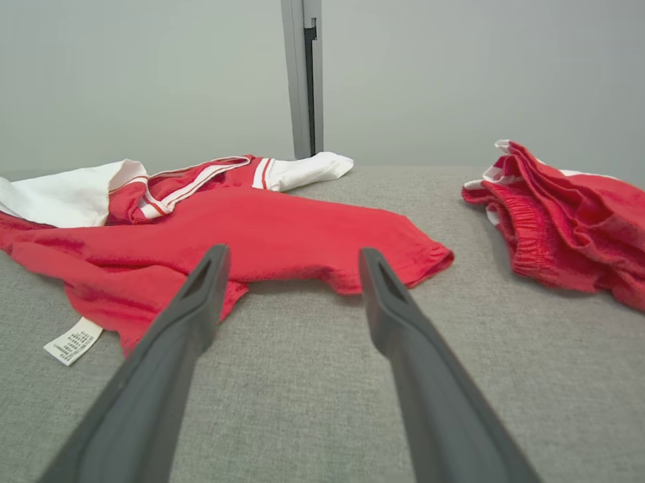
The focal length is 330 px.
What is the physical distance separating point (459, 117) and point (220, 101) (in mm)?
463

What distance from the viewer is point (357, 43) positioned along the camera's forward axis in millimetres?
562

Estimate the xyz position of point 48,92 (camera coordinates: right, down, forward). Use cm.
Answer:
(-61.2, -33.3, 66.7)

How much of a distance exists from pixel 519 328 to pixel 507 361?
2.7 cm

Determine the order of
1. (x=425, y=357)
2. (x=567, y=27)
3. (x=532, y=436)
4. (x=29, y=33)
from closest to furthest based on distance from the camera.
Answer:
1. (x=425, y=357)
2. (x=532, y=436)
3. (x=567, y=27)
4. (x=29, y=33)

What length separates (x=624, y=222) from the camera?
190mm

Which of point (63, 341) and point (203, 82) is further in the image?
point (203, 82)

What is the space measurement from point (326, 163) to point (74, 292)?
0.887 ft

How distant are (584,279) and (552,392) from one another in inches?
3.20

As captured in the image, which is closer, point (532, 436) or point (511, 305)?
point (532, 436)

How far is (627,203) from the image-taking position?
27.0cm

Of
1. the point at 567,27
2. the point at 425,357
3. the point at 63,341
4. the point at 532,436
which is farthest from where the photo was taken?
the point at 567,27

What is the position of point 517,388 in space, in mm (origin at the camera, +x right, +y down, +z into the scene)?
(103, 77, 179)

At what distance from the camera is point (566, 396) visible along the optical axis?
175mm

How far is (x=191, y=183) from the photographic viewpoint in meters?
0.320

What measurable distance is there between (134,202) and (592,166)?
2.550 feet

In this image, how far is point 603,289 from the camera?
22.6 cm

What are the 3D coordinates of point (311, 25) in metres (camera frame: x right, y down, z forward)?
(-0.020, -0.373, 0.557)

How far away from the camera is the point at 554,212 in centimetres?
22.0

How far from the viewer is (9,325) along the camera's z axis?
20.9 cm

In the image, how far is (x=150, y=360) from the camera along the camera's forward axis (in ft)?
0.211

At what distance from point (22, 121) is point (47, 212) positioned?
71.4cm

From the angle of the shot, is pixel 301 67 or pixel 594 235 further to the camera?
pixel 301 67
